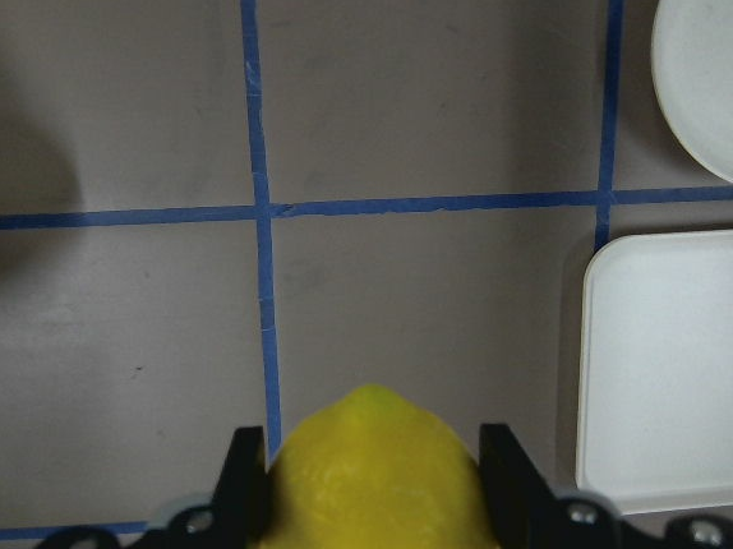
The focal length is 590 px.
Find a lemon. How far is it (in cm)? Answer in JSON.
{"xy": [370, 473], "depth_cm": 13.4}
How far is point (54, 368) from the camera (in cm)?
41.9
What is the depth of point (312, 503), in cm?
13.3
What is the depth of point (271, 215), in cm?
40.2
